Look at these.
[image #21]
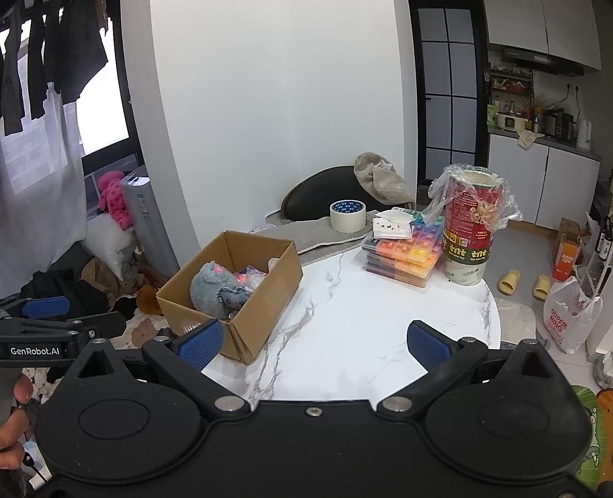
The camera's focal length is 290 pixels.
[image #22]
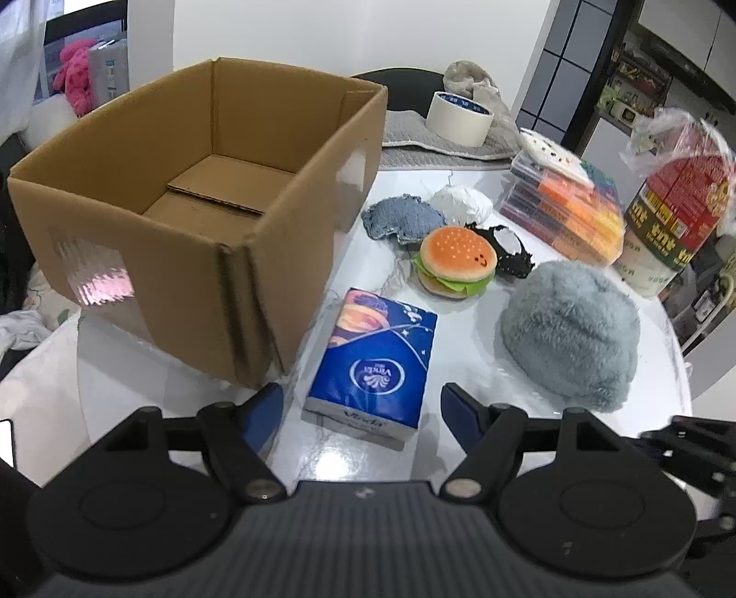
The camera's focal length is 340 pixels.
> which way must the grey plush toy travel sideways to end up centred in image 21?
right
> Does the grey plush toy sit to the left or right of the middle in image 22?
right
